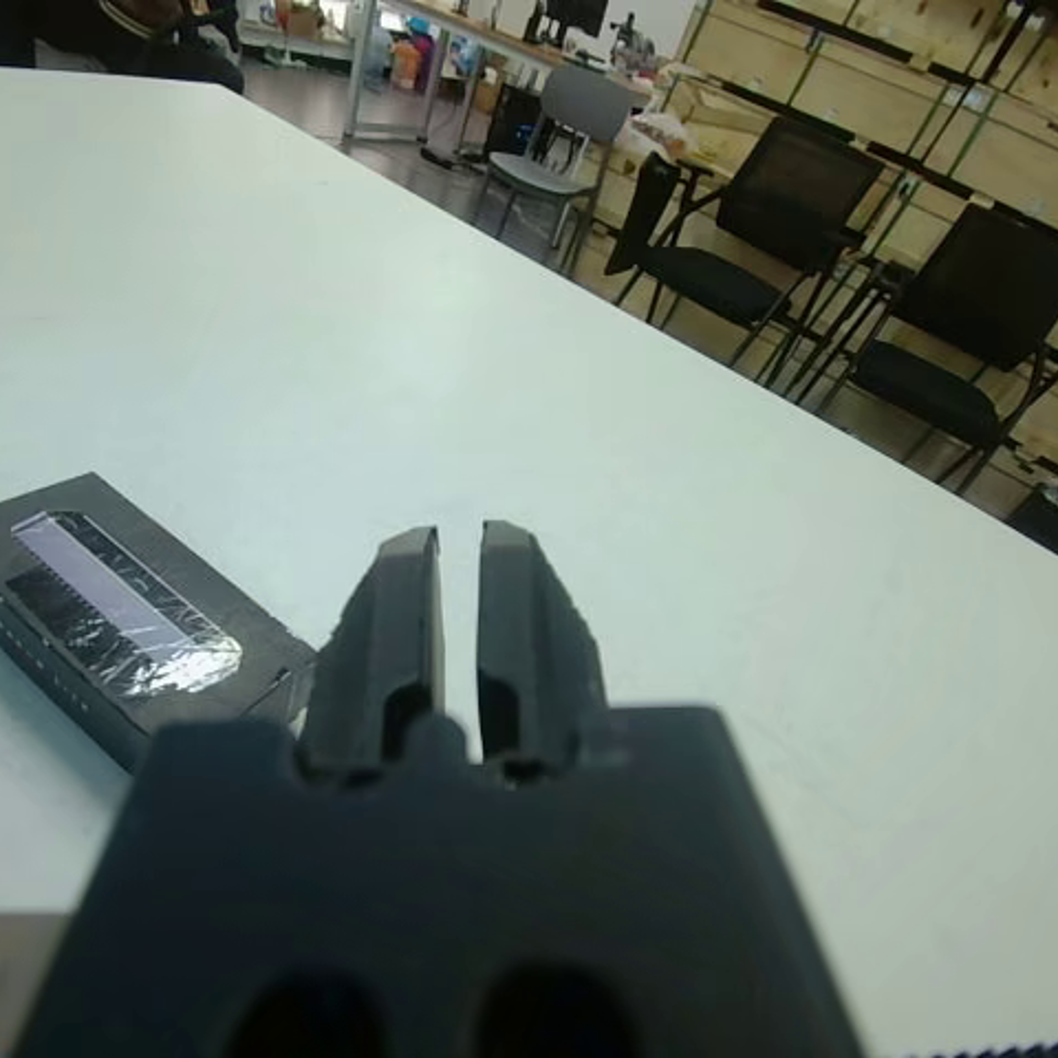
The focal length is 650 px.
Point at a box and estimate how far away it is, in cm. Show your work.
Position in the image: (133, 633)
Opposite edges: (50, 697), (180, 541)
Span in pixels = √((180 - 50)² + (697 - 541)²) = 203 px
True span ≈ 6.3 cm
Distance = focal length · true span / span in pixels = 650 · 6.3 / 203 = 20.2 cm
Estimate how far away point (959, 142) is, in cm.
200.7
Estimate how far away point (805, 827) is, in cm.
25.0
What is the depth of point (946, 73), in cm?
197.9
